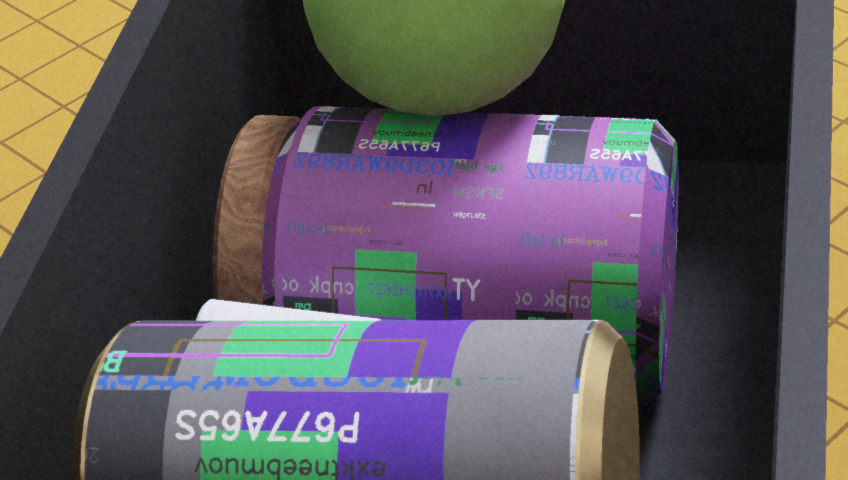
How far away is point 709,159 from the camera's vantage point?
64.7cm

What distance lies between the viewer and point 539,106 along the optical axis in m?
0.645

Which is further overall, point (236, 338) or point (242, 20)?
point (242, 20)

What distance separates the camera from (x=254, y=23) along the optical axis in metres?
0.624

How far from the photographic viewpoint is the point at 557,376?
0.396 meters

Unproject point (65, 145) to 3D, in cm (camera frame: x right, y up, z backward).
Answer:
(-9.5, 2.5, -48.7)

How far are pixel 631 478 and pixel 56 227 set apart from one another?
156 mm

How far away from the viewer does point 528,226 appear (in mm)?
508

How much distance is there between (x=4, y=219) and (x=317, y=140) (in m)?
0.177

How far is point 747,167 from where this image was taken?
64.3cm

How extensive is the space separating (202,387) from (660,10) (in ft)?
0.850

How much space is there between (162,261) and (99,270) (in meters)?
0.051

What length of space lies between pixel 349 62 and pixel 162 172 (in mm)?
67

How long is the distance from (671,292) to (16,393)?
0.212 metres

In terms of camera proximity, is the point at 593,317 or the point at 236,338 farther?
the point at 593,317

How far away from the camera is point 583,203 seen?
0.507 m

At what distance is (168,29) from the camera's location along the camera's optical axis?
0.538 metres

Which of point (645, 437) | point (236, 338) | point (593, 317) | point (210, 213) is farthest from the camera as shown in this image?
point (210, 213)

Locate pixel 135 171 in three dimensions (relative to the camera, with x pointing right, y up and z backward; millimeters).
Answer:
(-81, 19, -516)

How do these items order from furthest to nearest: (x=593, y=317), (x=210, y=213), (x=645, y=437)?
(x=210, y=213) → (x=645, y=437) → (x=593, y=317)

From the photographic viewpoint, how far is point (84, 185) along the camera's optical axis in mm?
479

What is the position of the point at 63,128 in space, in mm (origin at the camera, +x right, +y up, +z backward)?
(-137, 42, -700)

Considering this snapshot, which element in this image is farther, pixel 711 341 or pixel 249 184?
pixel 711 341
